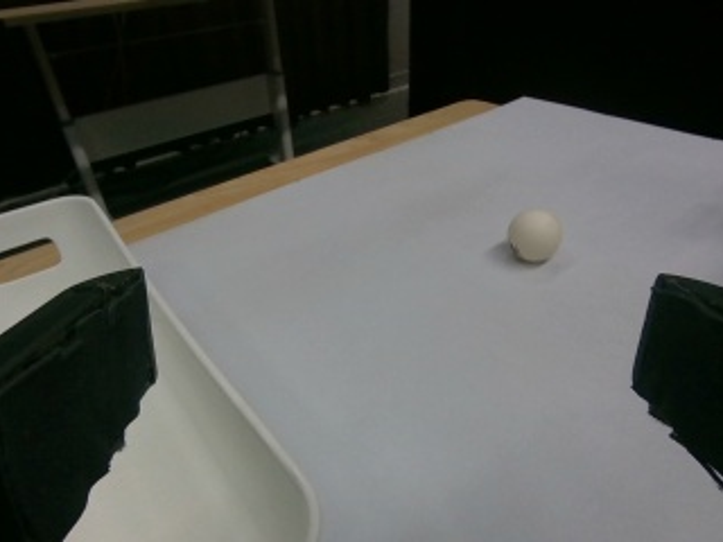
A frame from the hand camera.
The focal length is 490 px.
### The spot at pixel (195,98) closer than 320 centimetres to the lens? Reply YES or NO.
YES

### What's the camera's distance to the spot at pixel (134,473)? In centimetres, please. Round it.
24 centimetres

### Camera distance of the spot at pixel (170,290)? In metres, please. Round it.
0.37 metres

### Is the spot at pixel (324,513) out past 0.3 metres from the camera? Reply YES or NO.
NO

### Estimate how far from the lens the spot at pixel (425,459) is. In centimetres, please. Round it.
25 centimetres

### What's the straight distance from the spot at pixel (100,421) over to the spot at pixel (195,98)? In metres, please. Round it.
1.90 metres

